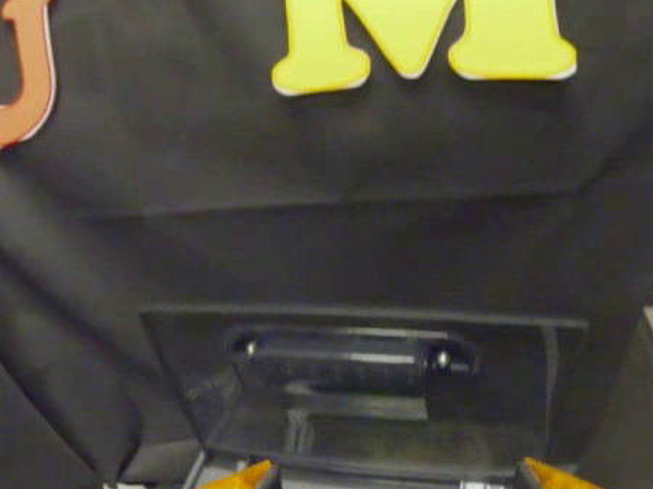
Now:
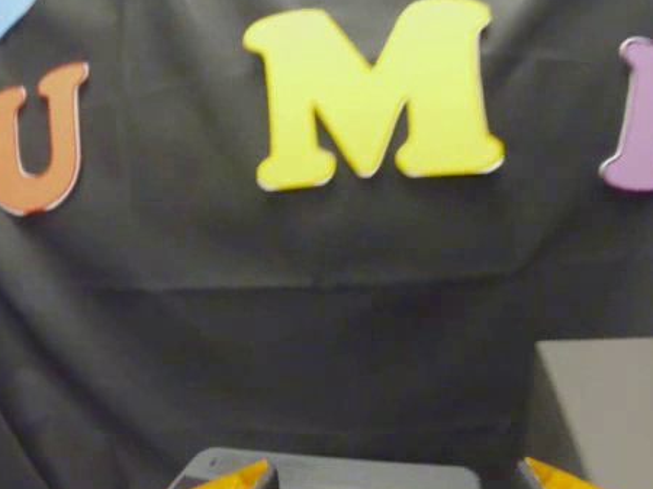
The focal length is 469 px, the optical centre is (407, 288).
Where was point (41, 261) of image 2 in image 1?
[24, 196]
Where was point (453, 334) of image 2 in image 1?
[503, 258]
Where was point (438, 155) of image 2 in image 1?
[500, 56]
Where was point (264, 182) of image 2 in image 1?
[281, 86]
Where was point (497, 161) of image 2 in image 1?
[568, 68]
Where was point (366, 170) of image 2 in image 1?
[410, 70]
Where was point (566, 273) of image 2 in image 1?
[631, 196]
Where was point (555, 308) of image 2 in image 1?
[618, 230]
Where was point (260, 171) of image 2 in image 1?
[275, 74]
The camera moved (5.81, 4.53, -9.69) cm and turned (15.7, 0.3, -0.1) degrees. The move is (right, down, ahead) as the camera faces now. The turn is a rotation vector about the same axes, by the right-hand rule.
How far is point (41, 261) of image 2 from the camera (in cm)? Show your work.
Match in image 1: (24, 196)
Lens distortion: too large to triangulate
Depth ≈ 68.1 cm
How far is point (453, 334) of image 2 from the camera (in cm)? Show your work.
Match in image 1: (503, 258)
Lens distortion: too large to triangulate
Depth ≈ 72.3 cm
